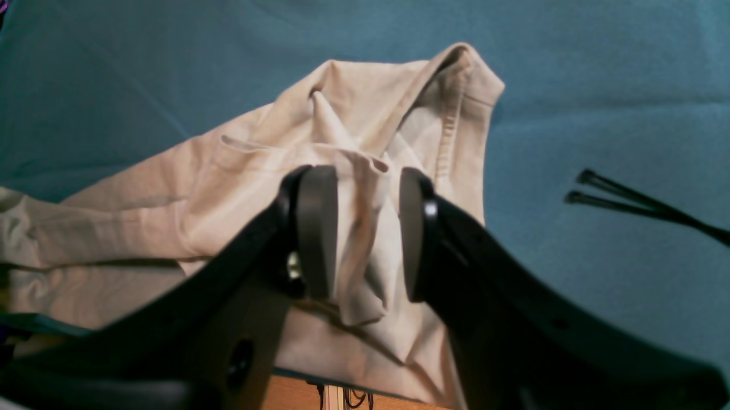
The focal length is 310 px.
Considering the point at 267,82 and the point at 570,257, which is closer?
the point at 570,257

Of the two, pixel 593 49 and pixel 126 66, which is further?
pixel 126 66

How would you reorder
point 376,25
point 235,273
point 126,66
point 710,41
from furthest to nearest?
point 126,66 → point 376,25 → point 710,41 → point 235,273

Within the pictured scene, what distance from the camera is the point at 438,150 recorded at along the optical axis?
0.570ft

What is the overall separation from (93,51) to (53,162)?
124 mm

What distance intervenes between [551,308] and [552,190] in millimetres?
142

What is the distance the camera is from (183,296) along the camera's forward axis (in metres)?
0.060

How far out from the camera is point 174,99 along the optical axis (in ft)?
0.917

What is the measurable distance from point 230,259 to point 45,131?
42.8 centimetres

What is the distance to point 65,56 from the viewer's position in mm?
339

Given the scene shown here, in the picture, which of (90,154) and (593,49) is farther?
(90,154)

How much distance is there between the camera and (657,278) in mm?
158

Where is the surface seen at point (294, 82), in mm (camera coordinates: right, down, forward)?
(-54, -94, 239)

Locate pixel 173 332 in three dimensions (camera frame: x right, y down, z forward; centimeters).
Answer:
(-3.2, 2.1, 5.1)

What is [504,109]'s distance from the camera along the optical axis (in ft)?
0.600

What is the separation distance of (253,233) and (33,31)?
51.4cm

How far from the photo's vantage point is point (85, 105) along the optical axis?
0.320m

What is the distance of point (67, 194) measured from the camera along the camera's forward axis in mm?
315

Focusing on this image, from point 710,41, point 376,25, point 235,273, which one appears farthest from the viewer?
point 376,25

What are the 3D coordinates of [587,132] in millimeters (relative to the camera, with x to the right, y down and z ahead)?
(123, -41, 173)

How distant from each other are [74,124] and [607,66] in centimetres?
46.3

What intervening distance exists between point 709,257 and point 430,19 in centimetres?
20.5

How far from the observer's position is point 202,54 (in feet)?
0.897
